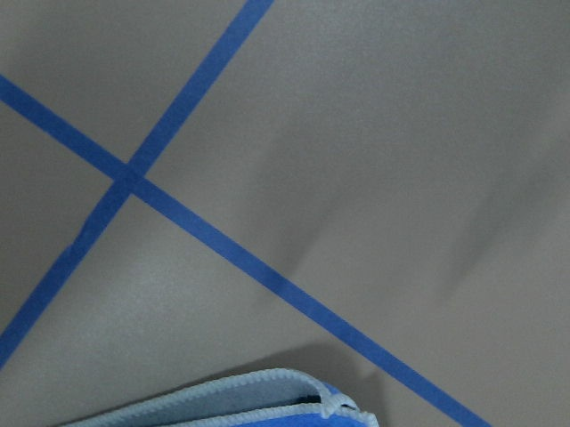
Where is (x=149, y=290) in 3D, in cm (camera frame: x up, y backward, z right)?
(-4.1, -21.3, -7.1)

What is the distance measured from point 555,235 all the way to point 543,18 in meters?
0.115

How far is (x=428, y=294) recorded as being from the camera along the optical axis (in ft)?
0.743

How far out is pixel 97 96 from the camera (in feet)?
0.647

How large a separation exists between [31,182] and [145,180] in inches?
2.15

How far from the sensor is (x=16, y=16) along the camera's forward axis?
0.621 ft

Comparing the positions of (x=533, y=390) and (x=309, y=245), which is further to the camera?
(x=533, y=390)

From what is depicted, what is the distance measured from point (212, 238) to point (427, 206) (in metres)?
0.115

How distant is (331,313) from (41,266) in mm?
151

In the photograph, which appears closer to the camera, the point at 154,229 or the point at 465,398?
the point at 154,229

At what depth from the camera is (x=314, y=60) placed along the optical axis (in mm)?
203

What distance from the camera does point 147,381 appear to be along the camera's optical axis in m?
0.221

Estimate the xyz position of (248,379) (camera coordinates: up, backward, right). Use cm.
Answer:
(-9.0, -22.2, -2.0)

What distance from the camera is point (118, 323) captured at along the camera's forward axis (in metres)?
0.215

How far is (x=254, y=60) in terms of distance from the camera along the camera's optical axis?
201mm

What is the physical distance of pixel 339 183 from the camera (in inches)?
8.39

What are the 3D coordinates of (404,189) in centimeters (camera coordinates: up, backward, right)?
(1.2, -21.6, 6.2)

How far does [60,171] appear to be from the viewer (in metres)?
0.201

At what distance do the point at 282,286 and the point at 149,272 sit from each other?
0.228 feet

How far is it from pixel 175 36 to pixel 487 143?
167 mm

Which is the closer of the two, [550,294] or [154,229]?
[154,229]
